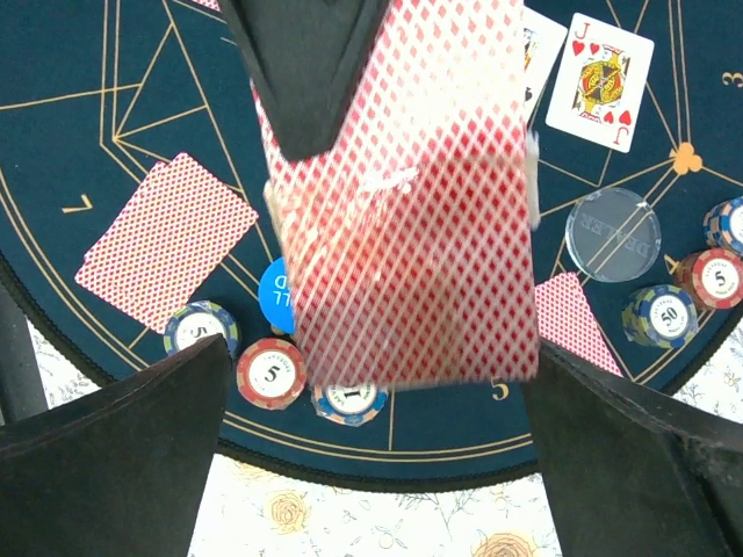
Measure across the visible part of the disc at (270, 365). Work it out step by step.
Actual span ≈ 4.0 cm
Edges: (270, 338), (270, 409)
Span in the image = 409 − 338 = 71 px
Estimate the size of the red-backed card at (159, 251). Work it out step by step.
Actual span ≈ 9.7 cm
Edges: (115, 306), (217, 179)
Span in the image = √((217 − 115)² + (306 − 179)²) = 163 px
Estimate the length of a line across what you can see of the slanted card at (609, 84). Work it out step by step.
Actual span ≈ 6.3 cm
Edges: (558, 72), (642, 93)
Span in the image = √((642 − 558)² + (93 − 72)²) = 87 px
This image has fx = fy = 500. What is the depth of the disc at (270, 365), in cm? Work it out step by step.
Depth = focal length × actual span ÷ span in the image = 500 × 4.0 ÷ 71 = 28.2 cm
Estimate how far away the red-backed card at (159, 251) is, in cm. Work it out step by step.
Depth = focal length × actual span ÷ span in the image = 500 × 9.7 ÷ 163 = 29.8 cm
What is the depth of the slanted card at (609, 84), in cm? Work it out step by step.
Depth = focal length × actual span ÷ span in the image = 500 × 6.3 ÷ 87 = 36.2 cm
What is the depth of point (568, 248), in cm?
33.4
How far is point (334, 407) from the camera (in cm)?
27.5
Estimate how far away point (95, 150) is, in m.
0.30
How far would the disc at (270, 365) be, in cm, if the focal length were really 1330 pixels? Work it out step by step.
Depth = focal length × actual span ÷ span in the image = 1330 × 4.0 ÷ 71 = 74.9 cm
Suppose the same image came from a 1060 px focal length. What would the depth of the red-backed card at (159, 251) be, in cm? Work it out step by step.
Depth = focal length × actual span ÷ span in the image = 1060 × 9.7 ÷ 163 = 63.1 cm
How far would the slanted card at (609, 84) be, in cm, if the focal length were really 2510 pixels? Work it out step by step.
Depth = focal length × actual span ÷ span in the image = 2510 × 6.3 ÷ 87 = 181.8 cm
